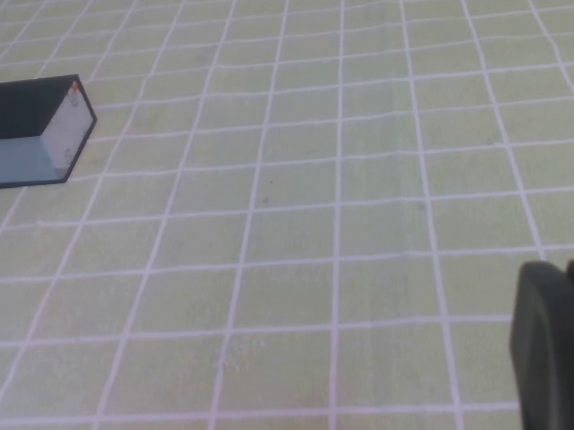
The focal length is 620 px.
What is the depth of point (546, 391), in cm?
10.0
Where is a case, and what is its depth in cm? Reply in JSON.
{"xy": [40, 132], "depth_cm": 37.6}
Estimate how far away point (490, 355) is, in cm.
26.1
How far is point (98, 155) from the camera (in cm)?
41.2
